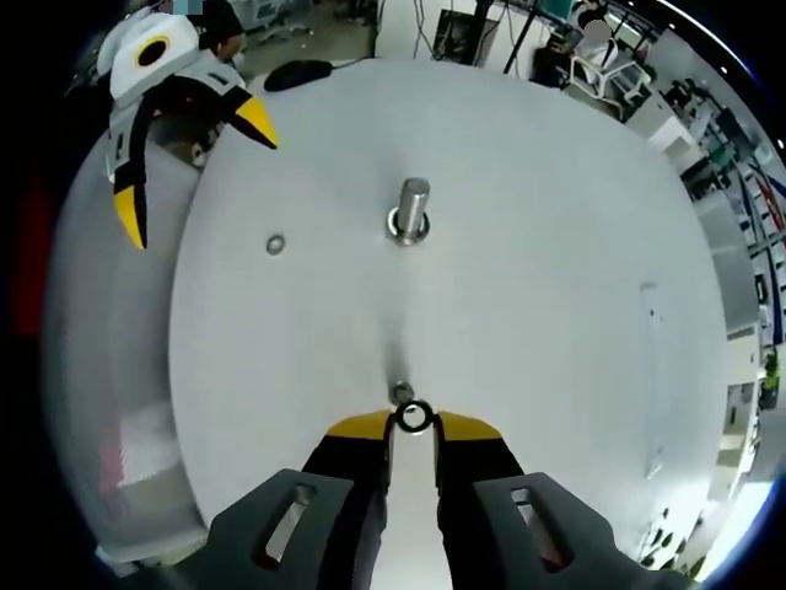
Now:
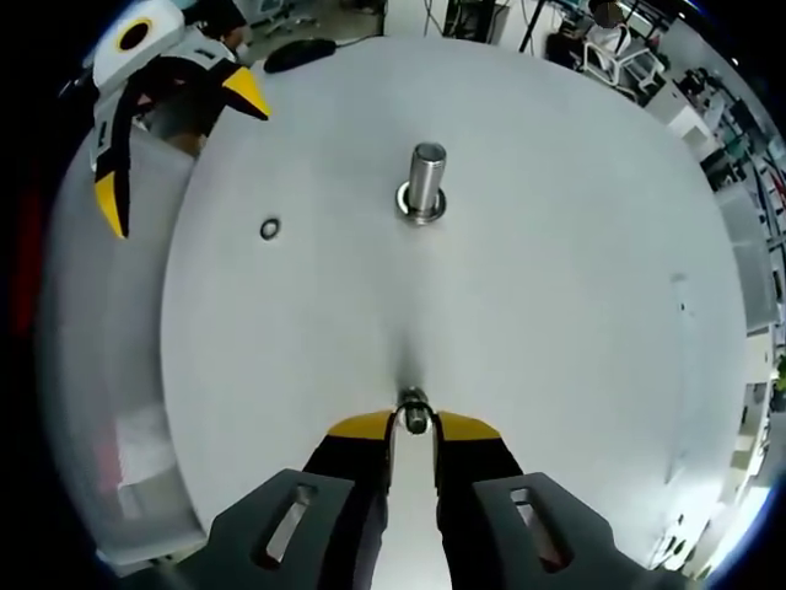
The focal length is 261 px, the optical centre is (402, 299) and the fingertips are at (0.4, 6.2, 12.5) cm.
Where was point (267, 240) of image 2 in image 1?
[273, 255]
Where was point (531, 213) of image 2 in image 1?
[507, 231]
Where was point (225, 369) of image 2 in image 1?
[231, 372]
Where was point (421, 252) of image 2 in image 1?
[409, 268]
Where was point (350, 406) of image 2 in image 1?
[347, 407]
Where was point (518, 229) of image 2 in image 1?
[495, 246]
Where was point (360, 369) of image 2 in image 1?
[356, 373]
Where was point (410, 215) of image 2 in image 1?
[399, 236]
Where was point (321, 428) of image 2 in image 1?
[320, 428]
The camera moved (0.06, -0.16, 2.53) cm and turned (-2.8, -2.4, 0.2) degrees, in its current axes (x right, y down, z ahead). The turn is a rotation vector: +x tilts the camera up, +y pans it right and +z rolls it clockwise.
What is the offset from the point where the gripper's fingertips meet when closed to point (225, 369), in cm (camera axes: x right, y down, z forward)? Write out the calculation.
In image 1: (231, 372)
Lens distortion: too large to triangulate
Depth by eye ~ 16.3 cm
Right of the camera ~ -13.7 cm
Down from the camera ~ 5.4 cm
From the fingertips = (right, down, depth) - fingertips = (-13.7, 5.4, 16.3) - (0.4, 6.2, 12.5) = (-14.1, -0.8, 3.8) cm
Would the fingertips close on that exact spot? no
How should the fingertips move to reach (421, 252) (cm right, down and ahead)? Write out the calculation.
In image 1: (409, 268)
Lens distortion: small
Corrected for the turn = (409, 268) rotated by (2.8, 2.4, -0.2) degrees = (420, 255)
Parallax in y = 255 - 252 = 3 px, too small to triangulate
Depth by eye ~ 18.5 cm
Right of the camera = (x - centre x) * depth / focal length = (421 - 402) * 18.5 / 261 = 1.3 cm
Down from the camera = (y - centre y) * depth / focal length = (252 - 299) * 18.5 / 261 = -3.3 cm
From the fingertips = (right, down, depth) - fingertips = (1.3, -3.3, 18.5) - (0.4, 6.2, 12.5) = (0.9, -9.5, 6.0) cm
Would the fingertips close on that exact spot? no
